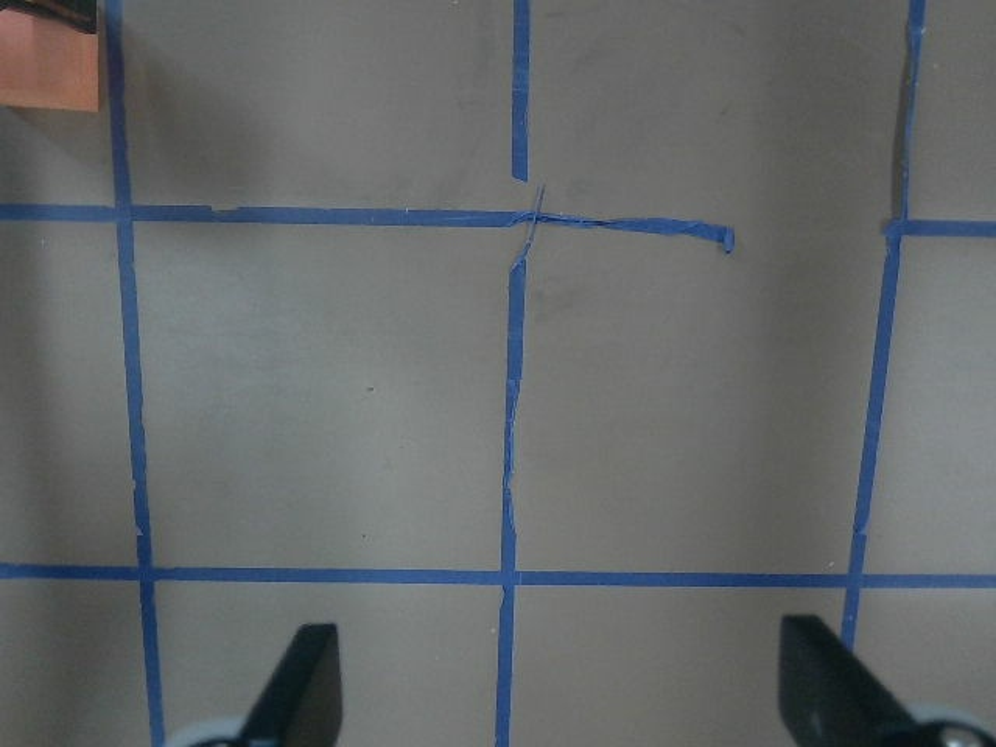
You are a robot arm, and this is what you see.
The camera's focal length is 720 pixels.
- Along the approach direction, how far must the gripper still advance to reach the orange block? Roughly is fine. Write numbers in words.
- twenty-six centimetres
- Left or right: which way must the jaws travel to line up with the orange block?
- left
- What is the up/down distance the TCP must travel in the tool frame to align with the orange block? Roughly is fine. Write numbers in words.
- twenty-one centimetres up
